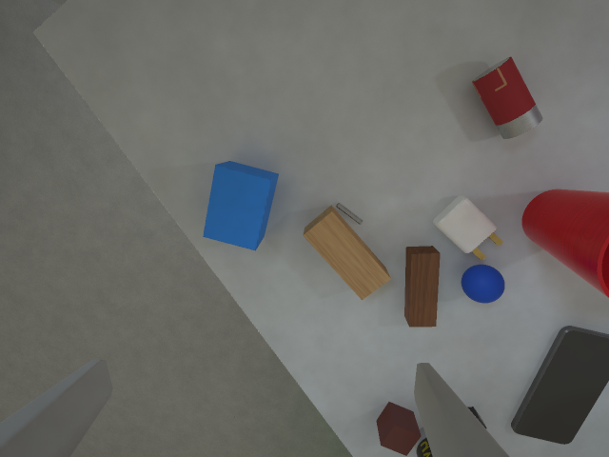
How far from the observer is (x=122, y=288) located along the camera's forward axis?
1.16m

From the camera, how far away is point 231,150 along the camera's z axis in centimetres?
33.1

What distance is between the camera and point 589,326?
359 mm

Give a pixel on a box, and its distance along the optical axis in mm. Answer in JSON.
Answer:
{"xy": [240, 204], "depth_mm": 296}

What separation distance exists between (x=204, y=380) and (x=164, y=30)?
1.26 metres

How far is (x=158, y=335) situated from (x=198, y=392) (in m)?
0.29

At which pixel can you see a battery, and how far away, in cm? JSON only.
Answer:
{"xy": [507, 99], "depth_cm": 27.3}

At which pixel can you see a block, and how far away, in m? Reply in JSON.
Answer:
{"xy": [346, 252], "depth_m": 0.321}

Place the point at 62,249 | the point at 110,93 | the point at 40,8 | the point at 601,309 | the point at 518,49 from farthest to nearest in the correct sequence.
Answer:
1. the point at 62,249
2. the point at 40,8
3. the point at 601,309
4. the point at 110,93
5. the point at 518,49

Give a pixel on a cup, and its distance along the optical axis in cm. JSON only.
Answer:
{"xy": [573, 231], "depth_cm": 25.2}

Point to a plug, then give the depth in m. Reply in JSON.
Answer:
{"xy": [466, 226], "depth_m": 0.320}

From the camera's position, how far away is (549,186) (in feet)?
1.05

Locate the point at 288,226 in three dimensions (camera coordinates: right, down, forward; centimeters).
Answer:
(-1.7, -0.3, 34.9)

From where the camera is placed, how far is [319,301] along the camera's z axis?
0.37 meters

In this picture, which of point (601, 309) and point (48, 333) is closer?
point (601, 309)

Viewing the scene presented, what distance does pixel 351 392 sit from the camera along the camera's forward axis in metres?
0.41

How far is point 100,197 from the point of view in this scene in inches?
42.11

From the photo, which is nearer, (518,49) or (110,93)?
(518,49)

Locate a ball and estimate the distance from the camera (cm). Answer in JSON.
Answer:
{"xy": [482, 284], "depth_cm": 31.5}

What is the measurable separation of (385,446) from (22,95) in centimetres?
133.4

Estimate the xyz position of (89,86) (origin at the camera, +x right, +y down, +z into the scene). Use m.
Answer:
(-0.216, -0.143, 0.322)

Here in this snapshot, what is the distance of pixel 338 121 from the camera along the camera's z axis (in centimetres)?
31.6

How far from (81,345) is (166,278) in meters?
0.48
